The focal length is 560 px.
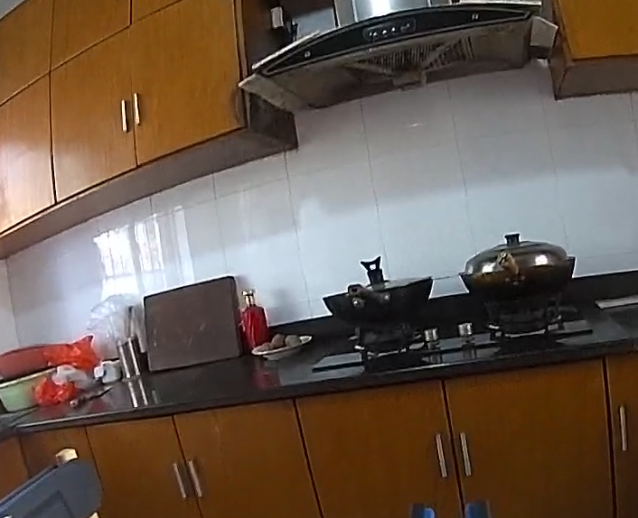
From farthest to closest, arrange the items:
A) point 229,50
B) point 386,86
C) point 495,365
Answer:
point 386,86
point 229,50
point 495,365

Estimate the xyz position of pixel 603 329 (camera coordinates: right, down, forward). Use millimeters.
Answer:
(659, 149, 1170)

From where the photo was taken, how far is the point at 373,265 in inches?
57.21

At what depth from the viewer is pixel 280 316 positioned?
74.70 inches

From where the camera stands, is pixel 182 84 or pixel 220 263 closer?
pixel 182 84

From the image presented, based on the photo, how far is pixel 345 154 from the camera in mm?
1820

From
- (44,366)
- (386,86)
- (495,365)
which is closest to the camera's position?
(495,365)

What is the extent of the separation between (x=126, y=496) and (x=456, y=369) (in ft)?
3.46

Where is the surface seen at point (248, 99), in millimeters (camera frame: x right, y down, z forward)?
(-220, -468, 1578)

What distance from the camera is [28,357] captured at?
199.3cm

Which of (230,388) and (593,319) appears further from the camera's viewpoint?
(230,388)

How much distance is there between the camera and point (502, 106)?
1653 mm

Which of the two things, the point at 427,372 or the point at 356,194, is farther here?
the point at 356,194

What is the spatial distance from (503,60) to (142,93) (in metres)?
1.10

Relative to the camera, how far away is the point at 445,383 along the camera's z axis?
1.18 metres

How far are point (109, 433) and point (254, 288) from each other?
703 mm

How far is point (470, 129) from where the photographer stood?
5.533 ft

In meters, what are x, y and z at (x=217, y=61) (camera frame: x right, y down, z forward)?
(-0.322, -0.593, 1.577)

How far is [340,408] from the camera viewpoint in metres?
1.26

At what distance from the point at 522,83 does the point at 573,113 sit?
185 millimetres

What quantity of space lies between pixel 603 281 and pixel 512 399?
0.65 meters

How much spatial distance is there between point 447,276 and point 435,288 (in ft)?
0.18

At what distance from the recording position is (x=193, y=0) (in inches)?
63.32
